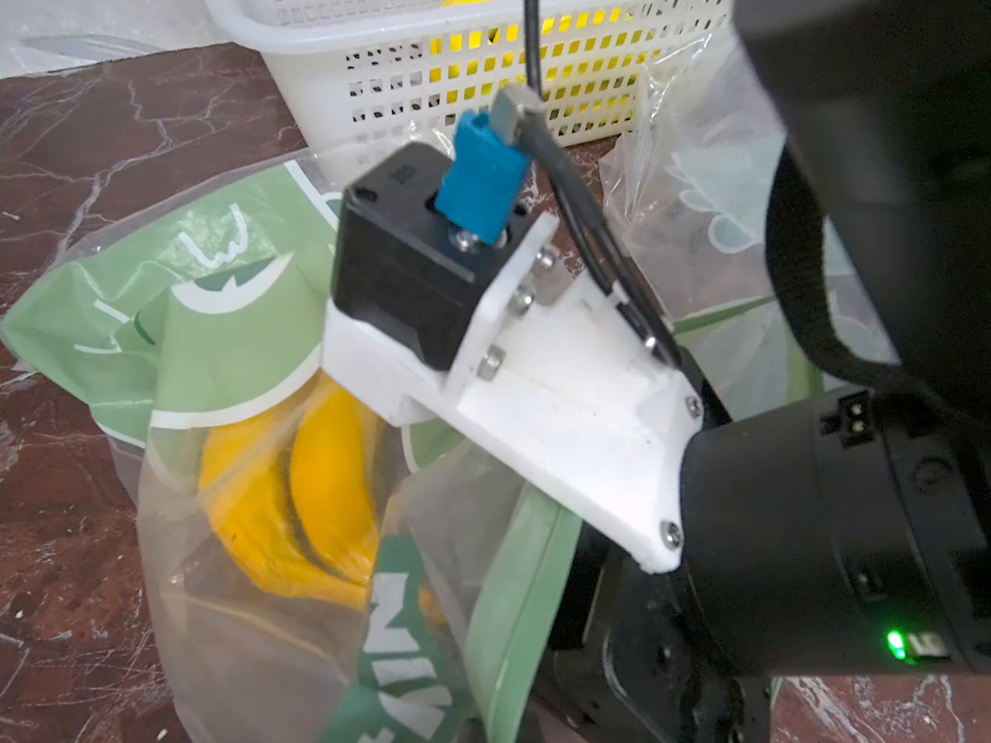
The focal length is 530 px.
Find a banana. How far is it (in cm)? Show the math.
Location: (242, 484)
Endpoints: (243, 421), (301, 597)
Size in pixels = sqrt((301 - 243)^2 + (597 - 421)^2) = 185 px
True size ≈ 6.5 cm
Distance = focal length * true size / size in pixels = 530 * 6.5 / 185 = 18.6 cm
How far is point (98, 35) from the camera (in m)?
0.419
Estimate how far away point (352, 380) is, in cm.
12.0
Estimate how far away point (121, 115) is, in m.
0.369
